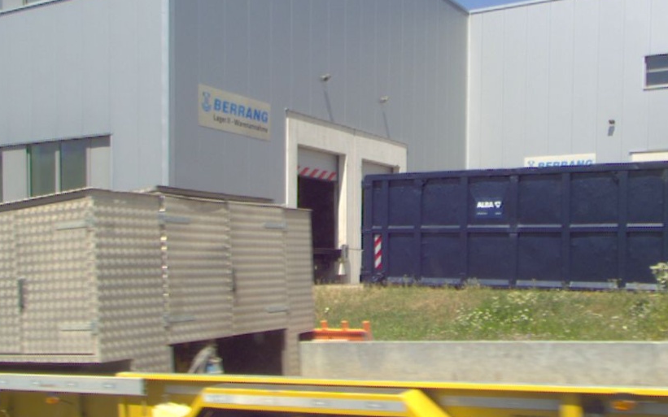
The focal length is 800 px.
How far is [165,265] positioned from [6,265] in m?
1.02

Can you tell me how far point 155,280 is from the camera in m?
5.32

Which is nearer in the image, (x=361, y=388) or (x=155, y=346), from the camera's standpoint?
(x=155, y=346)

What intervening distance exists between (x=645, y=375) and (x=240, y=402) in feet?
9.55

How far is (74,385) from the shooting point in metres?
4.97

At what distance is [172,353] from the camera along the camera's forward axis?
5.40 meters

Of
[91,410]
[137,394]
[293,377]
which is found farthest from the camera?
[293,377]

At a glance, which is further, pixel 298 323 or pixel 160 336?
pixel 298 323

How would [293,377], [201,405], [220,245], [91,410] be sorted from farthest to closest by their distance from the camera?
[293,377] → [220,245] → [91,410] → [201,405]

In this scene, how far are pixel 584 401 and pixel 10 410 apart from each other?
393 cm

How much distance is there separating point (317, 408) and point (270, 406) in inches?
11.5

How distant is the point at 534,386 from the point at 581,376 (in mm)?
362

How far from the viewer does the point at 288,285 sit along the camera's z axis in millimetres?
6745

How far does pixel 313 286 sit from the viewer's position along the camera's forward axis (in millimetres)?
7011

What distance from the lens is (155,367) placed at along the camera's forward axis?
519 centimetres

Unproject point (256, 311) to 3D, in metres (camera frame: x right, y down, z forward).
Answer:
(-0.61, 0.79, 6.27)

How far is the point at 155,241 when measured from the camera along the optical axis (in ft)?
17.6

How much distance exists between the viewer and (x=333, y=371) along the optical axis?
6.65 meters

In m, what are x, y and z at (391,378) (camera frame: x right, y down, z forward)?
(0.47, 1.33, 6.38)

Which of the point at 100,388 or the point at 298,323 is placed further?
the point at 298,323

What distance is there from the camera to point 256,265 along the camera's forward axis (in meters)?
6.32

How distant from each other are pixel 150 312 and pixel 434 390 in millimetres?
2202

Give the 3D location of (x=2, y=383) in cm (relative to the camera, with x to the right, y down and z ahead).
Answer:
(-218, 112, 528)
